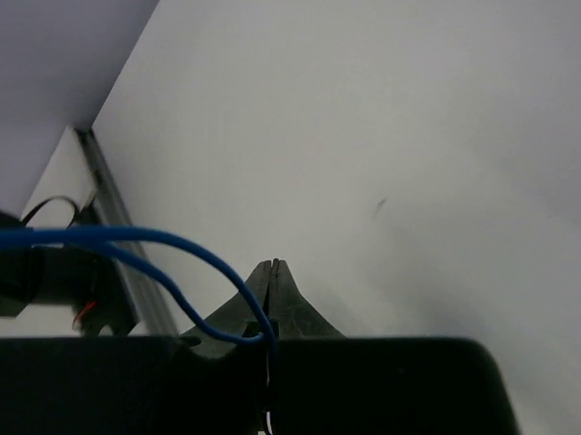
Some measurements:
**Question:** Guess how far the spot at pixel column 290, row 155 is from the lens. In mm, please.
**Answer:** about 274 millimeters

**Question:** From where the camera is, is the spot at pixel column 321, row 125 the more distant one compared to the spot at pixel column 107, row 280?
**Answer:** no

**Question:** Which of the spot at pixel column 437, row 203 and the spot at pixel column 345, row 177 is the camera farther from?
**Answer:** the spot at pixel column 345, row 177

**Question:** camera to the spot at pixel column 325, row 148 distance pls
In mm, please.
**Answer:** about 255 millimeters

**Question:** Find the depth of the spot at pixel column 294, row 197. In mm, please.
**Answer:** about 263 millimeters

